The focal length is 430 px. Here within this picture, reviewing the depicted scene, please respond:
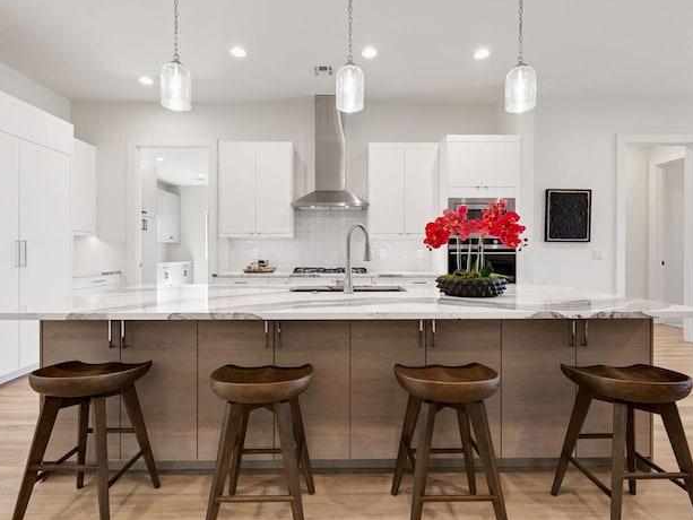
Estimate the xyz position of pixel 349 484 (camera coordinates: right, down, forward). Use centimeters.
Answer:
(2, 108, 210)

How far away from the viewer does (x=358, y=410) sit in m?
2.18

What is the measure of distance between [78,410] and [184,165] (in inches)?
249

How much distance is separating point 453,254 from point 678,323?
13.2ft

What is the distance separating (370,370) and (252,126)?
3.93 meters

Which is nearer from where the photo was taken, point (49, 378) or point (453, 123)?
point (49, 378)

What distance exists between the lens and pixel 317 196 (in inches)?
188

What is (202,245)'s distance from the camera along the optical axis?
10.5 metres

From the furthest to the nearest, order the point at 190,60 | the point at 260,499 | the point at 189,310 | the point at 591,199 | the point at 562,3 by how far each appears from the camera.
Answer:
the point at 591,199
the point at 190,60
the point at 562,3
the point at 189,310
the point at 260,499

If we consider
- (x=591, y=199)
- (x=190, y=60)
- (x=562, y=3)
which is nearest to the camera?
(x=562, y=3)

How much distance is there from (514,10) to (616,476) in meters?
3.11

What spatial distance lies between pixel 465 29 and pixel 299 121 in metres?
2.29

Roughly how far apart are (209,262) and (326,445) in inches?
134

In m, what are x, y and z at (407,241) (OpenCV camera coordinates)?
(0.74, -0.23, 5.26)

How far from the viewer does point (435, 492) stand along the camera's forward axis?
2036mm

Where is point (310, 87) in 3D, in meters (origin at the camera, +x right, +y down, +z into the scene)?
(-0.39, -1.88, 4.73)

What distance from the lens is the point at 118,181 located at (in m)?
5.19

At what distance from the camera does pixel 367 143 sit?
523cm

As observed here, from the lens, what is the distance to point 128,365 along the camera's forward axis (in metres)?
1.97

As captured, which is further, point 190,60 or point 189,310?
point 190,60

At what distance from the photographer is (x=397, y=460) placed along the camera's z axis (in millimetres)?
2013

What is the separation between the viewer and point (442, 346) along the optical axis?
7.13 feet
